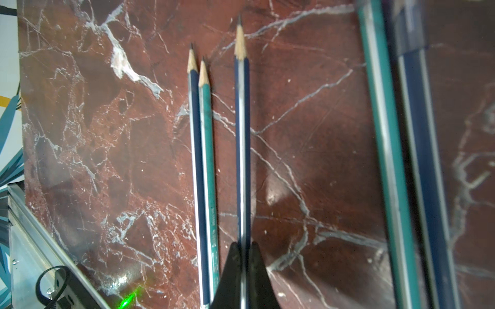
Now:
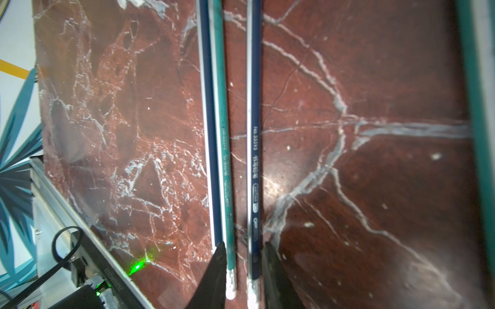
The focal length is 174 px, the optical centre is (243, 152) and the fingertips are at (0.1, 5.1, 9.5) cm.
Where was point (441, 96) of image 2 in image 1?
[371, 219]
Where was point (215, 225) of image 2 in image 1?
[204, 284]
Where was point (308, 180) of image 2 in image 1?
[281, 260]
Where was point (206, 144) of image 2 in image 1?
[196, 214]
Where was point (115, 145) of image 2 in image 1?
[106, 194]
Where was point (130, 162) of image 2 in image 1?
[122, 213]
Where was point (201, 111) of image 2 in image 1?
[192, 185]
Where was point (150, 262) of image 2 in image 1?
[140, 306]
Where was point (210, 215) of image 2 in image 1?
[199, 274]
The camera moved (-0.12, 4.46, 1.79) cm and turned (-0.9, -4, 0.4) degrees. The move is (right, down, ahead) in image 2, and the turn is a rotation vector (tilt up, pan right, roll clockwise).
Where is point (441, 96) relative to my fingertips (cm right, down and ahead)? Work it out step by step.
Same point in image 1: (371, 219)
Lens distortion: small, but non-square pixels can throw off triangulation
Depth by eye ≈ 5.8 cm
Right of the camera ≈ 6.6 cm
Down from the camera ≈ -1.7 cm
Offset = (right, down, depth) - fingertips = (6.6, -1.7, 5.8) - (0.1, 5.1, 9.5) = (6.5, -6.8, -3.7) cm
Is that point where the fingertips would close? no
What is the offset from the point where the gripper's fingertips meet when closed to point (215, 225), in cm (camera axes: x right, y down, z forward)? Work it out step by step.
Same point in image 1: (204, 284)
Lens distortion: small
Without the rotation = (204, 284) rotated by (0.9, 4, -0.4) degrees = (218, 278)
Parallax in y = 278 - 225 = 53 px
Pixels from centre = 278 - 152 = 126 px
Depth = (focal length * move down - pixels from centre * move ahead) / parallax = (174 * 4.46 - 126 * 1.79) / 53 = (776.04 - 225.54) / 53 = 550.5 / 53 = 10.4 cm
Right of the camera ≈ -1.7 cm
Down from the camera ≈ 4.1 cm
Offset = (right, down, depth) - fingertips = (-1.7, 4.1, 10.4) - (0.1, 5.1, 9.5) = (-1.8, -1.0, 0.9) cm
Is that point where the fingertips would close? maybe
